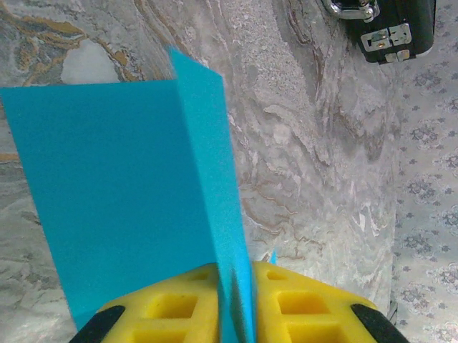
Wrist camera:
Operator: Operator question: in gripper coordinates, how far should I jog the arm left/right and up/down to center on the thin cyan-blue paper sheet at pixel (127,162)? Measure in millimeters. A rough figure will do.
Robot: 41 to the left / 29 up
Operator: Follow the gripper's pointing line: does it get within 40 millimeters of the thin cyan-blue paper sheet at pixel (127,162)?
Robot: No
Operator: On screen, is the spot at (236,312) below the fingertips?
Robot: Yes
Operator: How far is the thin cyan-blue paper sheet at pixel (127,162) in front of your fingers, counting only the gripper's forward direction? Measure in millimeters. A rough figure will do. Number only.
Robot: 27
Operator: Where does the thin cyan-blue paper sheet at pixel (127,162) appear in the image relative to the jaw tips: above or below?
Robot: Above
